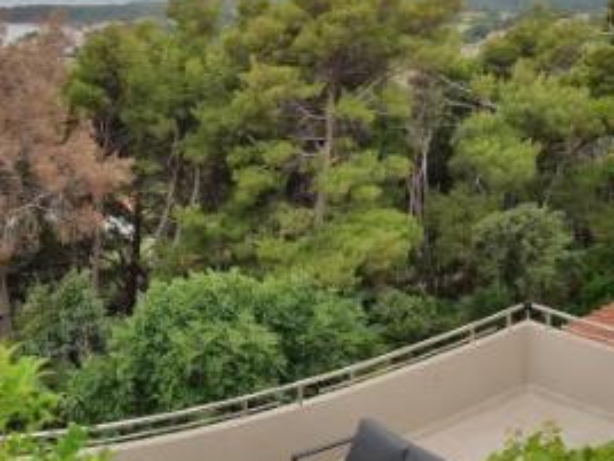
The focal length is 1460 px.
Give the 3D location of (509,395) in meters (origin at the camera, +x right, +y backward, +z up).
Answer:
(1.95, -15.70, -1.68)

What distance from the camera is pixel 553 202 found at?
82.6 feet

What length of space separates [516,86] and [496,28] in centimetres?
408

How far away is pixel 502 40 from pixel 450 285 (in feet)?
24.0

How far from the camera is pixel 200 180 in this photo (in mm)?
25464

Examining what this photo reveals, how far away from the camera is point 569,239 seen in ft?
73.5

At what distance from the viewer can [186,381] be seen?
14715 millimetres

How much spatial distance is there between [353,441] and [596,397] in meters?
2.91

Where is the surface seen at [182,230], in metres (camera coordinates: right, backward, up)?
(-2.09, -23.86, 0.00)

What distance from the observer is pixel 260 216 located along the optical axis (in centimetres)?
2428

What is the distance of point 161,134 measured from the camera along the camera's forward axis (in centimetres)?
2554

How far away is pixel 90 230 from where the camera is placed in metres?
23.0

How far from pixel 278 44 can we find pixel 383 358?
1145 cm

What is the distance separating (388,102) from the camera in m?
25.0

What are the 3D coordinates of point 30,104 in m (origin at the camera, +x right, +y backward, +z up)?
(-4.38, -22.71, 1.99)

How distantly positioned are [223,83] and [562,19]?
7591mm

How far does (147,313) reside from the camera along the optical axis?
15482 millimetres
